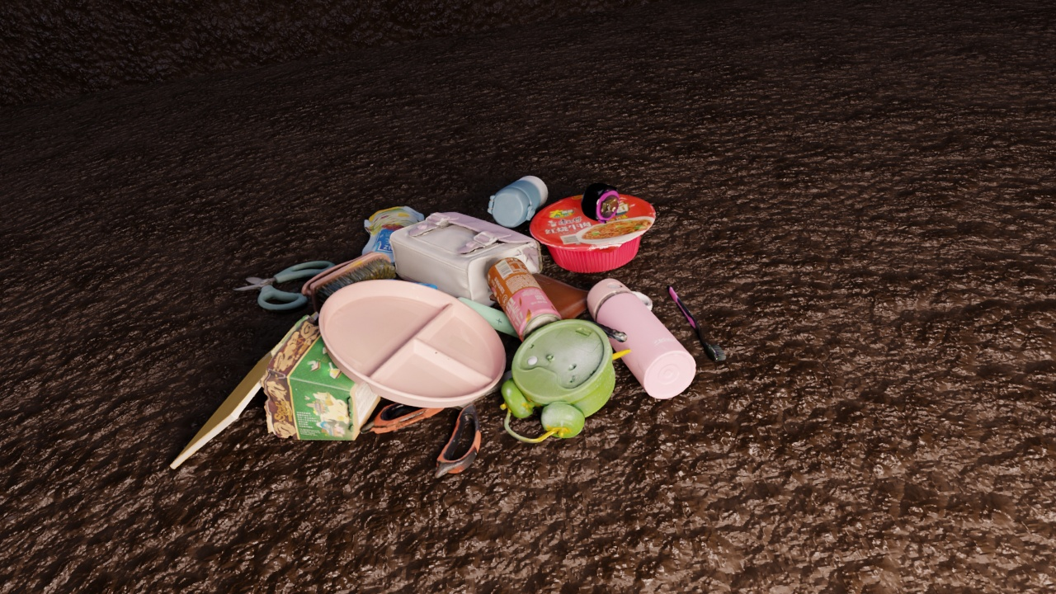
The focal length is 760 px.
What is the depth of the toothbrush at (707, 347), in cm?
98.4
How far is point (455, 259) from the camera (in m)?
1.107
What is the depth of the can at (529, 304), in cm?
98.1
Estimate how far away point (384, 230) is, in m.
1.281
